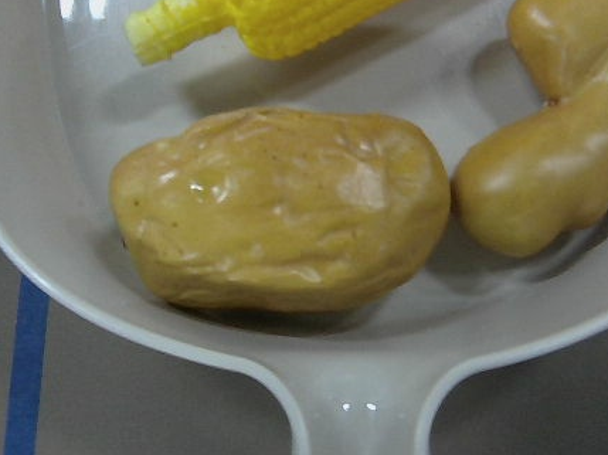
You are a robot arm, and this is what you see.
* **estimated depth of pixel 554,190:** 18 cm
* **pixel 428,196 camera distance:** 17 cm
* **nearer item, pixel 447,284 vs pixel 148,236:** pixel 148,236
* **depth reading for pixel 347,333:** 19 cm
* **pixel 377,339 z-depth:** 18 cm
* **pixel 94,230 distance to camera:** 20 cm
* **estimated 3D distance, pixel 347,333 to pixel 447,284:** 4 cm
